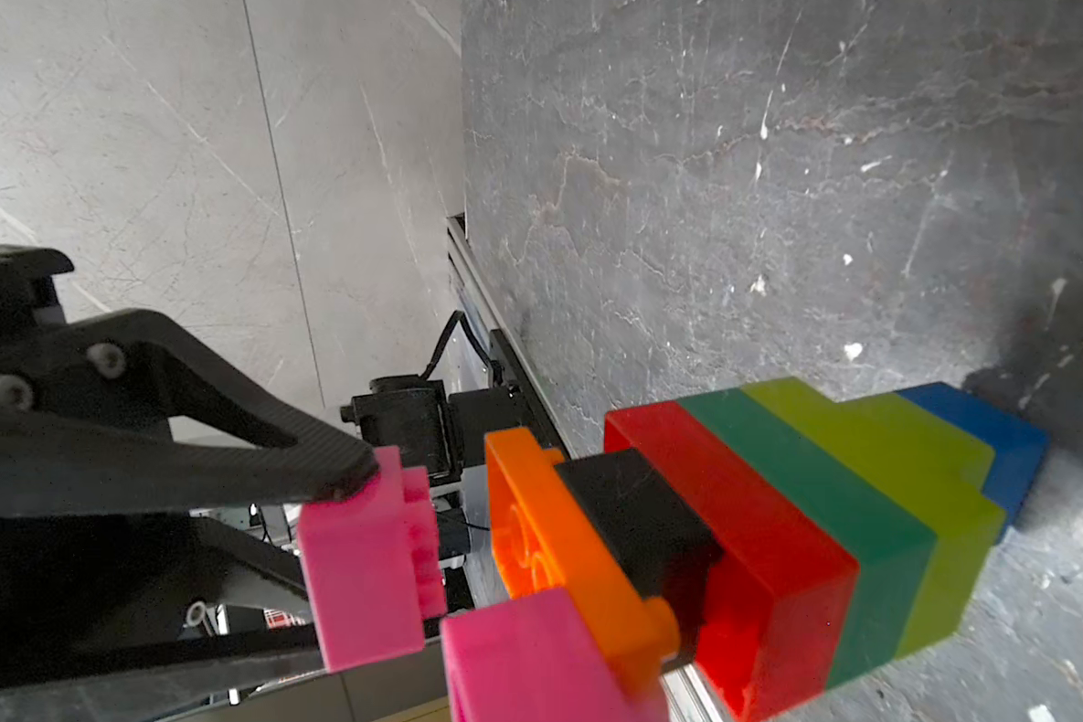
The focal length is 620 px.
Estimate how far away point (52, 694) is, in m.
0.125
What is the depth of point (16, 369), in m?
0.129
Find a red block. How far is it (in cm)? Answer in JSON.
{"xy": [780, 581], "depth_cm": 11.8}
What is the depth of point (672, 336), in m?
0.314
